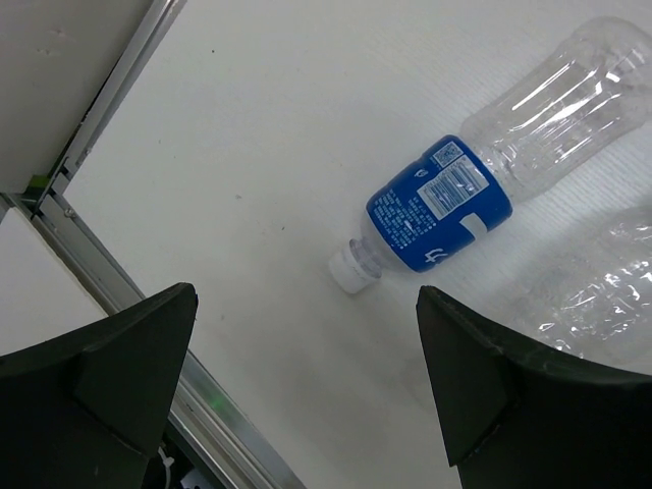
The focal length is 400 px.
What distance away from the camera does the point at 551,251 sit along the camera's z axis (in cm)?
26.2

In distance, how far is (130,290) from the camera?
0.389 metres

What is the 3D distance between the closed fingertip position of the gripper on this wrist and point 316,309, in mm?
174

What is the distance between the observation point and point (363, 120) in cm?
30.1

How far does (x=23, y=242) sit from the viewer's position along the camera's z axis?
0.420 metres

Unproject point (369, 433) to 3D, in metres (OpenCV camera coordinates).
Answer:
(0.040, 0.144, 0.310)

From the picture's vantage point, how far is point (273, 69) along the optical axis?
324 mm

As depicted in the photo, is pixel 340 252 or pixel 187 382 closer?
pixel 340 252

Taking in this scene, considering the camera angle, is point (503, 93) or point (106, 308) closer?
point (503, 93)

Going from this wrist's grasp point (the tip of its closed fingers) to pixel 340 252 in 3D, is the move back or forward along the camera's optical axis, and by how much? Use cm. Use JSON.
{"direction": "forward", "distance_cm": 12.3}

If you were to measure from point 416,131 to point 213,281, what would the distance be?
208 millimetres

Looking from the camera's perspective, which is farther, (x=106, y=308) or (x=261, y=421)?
(x=106, y=308)

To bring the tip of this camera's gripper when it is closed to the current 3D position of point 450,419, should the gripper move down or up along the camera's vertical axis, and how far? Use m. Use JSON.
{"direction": "down", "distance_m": 0.031}

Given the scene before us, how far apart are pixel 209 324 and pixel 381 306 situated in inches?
6.13

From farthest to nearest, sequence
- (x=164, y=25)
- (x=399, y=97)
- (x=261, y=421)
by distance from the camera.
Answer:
1. (x=164, y=25)
2. (x=261, y=421)
3. (x=399, y=97)

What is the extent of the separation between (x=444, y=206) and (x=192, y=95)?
249 millimetres

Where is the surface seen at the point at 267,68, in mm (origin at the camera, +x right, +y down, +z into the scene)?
(-42, -147, 326)

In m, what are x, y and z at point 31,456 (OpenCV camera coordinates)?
(-0.050, 0.036, 0.069)

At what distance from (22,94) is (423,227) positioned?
1.357 ft

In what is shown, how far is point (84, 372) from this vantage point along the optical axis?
0.083 metres

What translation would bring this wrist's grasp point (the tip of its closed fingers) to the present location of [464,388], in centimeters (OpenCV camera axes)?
(4.2, 1.9, -4.9)

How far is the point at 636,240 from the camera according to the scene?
245mm

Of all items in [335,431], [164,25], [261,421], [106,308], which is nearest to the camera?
[335,431]

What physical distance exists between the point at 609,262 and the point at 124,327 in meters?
0.278

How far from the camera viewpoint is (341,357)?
315mm

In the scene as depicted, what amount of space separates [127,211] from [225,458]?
0.249m

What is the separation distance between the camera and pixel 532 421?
0.068m
